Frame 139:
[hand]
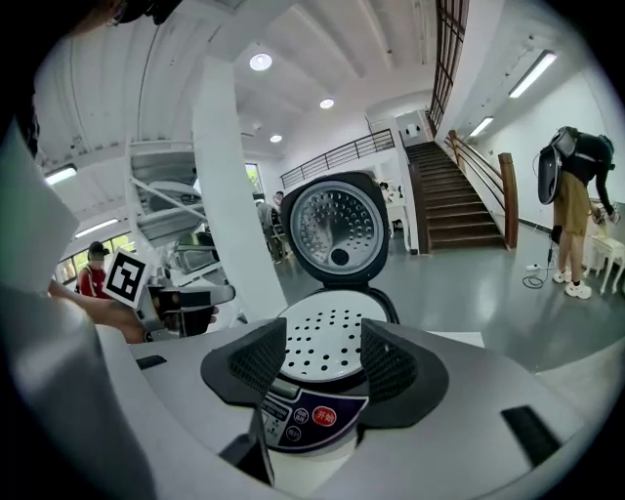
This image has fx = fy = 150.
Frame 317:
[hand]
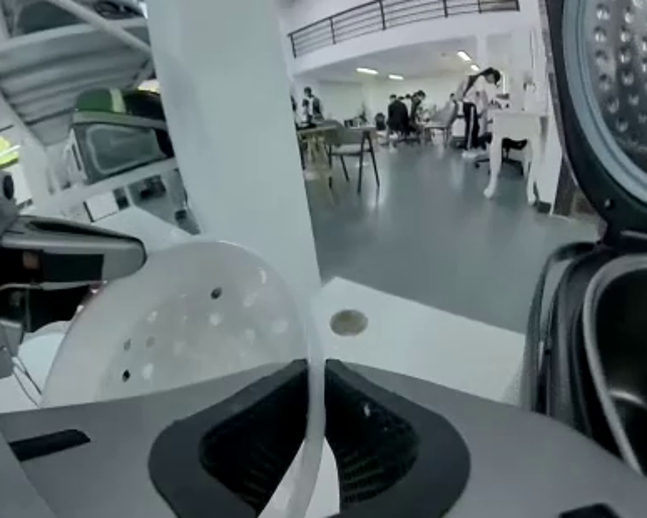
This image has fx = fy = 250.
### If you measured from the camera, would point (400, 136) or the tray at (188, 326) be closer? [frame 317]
tray at (188, 326)

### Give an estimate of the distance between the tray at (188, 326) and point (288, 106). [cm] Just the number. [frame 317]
58.6

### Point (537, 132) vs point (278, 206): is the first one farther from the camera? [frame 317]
yes

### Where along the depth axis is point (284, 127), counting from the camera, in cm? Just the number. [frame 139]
520.8

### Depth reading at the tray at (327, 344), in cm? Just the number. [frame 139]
25.6

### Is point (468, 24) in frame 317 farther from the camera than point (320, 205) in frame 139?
yes

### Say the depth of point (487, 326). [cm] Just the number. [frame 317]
32.9

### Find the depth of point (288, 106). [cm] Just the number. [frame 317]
56.0

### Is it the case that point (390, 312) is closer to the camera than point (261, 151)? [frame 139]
yes

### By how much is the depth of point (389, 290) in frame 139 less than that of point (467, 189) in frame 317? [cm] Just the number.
76.7

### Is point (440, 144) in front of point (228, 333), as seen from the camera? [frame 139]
no

